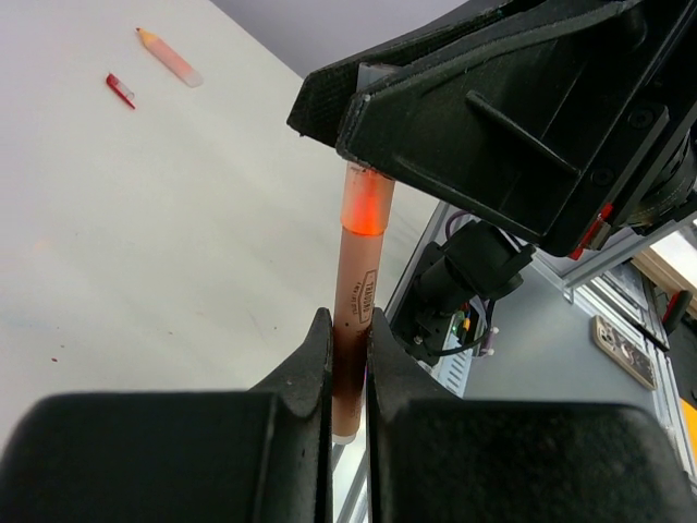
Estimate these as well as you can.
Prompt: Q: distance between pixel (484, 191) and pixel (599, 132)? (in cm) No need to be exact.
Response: 4 cm

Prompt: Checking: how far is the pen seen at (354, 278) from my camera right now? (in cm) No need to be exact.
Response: 11 cm

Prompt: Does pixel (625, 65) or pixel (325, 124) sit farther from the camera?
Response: Pixel (625, 65)

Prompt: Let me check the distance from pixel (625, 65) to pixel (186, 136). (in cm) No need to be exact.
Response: 47 cm

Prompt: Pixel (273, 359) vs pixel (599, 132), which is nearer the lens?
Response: Pixel (599, 132)

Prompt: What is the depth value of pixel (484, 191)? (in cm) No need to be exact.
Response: 12 cm

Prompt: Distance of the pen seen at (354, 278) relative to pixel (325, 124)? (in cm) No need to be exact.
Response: 4 cm

